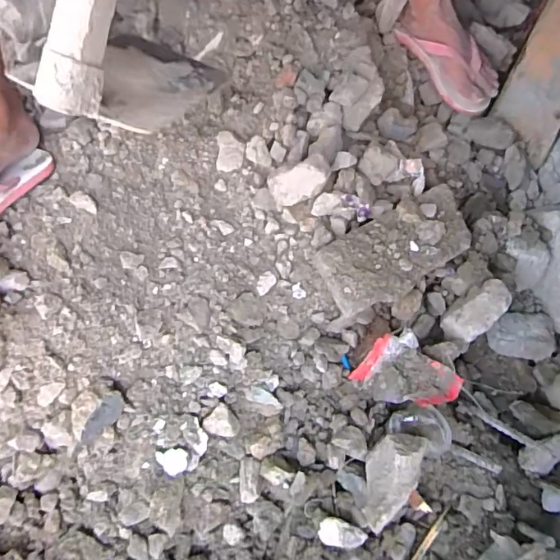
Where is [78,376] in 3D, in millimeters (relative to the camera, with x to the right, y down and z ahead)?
(-260, 125, 632)

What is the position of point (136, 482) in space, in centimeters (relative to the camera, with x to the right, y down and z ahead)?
(-18.3, 25.9, 62.6)

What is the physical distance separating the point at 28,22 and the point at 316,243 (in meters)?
0.533

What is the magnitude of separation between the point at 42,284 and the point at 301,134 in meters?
0.410

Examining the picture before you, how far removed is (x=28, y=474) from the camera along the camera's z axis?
0.627m

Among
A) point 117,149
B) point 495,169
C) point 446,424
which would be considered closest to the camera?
point 446,424

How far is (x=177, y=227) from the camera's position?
71.2 cm

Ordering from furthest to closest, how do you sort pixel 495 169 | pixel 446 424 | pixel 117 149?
pixel 495 169, pixel 117 149, pixel 446 424

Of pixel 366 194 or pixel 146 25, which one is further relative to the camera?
pixel 146 25

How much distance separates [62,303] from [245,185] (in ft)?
0.994

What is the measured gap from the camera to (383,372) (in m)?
0.660

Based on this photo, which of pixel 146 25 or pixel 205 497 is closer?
pixel 205 497

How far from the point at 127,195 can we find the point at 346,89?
34.5cm

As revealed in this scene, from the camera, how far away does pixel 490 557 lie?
1.999 feet

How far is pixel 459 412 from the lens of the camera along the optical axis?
69.9 cm

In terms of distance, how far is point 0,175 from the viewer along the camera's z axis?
0.648m

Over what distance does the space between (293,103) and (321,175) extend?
144 mm

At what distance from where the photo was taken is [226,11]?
775 millimetres

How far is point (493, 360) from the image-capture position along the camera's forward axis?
0.769m

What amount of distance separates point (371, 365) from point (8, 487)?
496 millimetres

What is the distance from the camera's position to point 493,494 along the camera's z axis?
65.6 cm

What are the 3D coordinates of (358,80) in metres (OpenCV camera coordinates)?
(0.110, -0.279, 0.687)

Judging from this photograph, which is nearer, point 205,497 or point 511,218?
point 205,497
